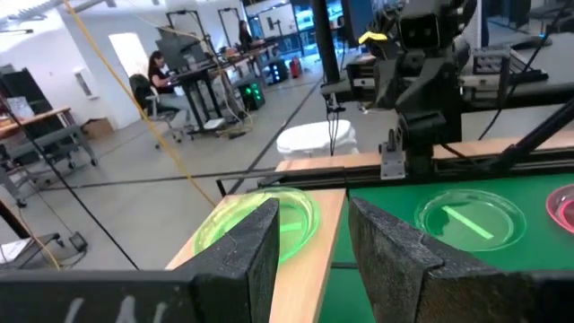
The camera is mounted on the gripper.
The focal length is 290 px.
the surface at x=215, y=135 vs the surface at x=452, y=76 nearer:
the surface at x=452, y=76
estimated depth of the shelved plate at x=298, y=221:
35 cm
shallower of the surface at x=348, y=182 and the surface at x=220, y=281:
the surface at x=220, y=281
